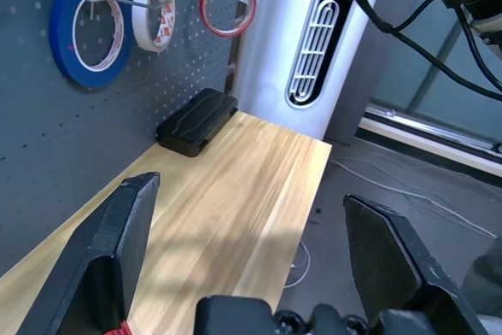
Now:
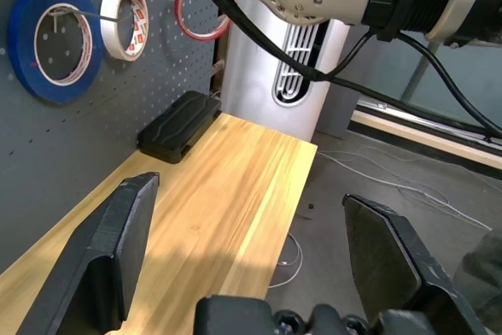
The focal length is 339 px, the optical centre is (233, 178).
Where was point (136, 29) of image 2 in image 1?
[162, 22]
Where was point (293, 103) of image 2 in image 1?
[305, 106]
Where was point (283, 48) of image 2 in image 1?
[298, 49]
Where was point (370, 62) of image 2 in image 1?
[379, 69]
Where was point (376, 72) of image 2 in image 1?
[384, 79]
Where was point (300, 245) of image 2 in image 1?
[308, 248]
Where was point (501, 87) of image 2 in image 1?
out of view
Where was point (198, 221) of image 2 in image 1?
[216, 213]
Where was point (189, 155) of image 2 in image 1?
[207, 150]
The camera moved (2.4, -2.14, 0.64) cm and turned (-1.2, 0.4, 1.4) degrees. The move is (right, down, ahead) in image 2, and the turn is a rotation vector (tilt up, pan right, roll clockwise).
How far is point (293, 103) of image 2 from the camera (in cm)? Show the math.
In image 1: (305, 106)
Lens distortion: small
Corrected for the turn = (305, 106) rotated by (1.2, -0.4, -1.4) degrees = (301, 97)
Parallax in x = 301 - 293 = 8 px, too small to triangulate
Depth ≈ 101.1 cm
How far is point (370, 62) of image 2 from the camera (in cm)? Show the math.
In image 1: (379, 69)
Lens distortion: small
Corrected for the turn = (379, 69) rotated by (1.2, -0.4, -1.4) degrees = (374, 58)
Parallax in x = 374 - 370 = 4 px, too small to triangulate
Depth ≈ 164.0 cm
